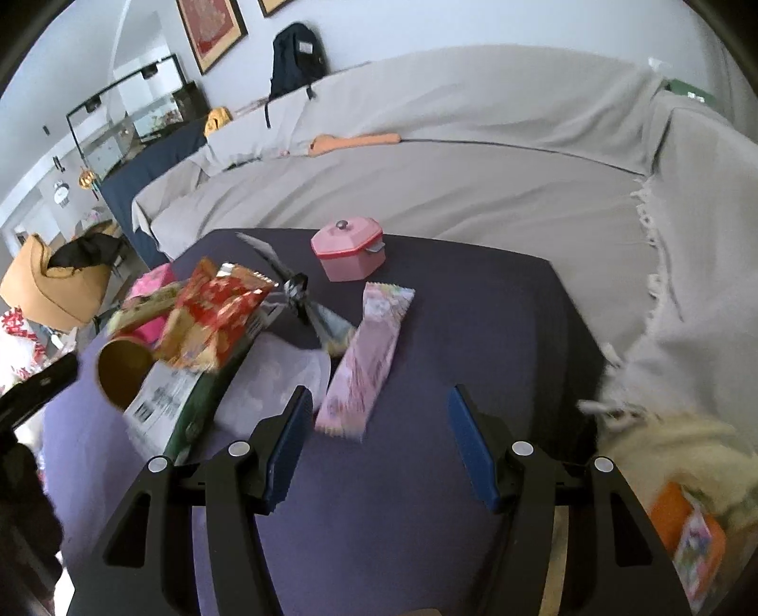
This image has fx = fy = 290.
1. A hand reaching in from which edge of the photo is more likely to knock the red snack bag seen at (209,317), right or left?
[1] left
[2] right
[1] left
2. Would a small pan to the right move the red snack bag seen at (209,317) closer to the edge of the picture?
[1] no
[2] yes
[2] yes
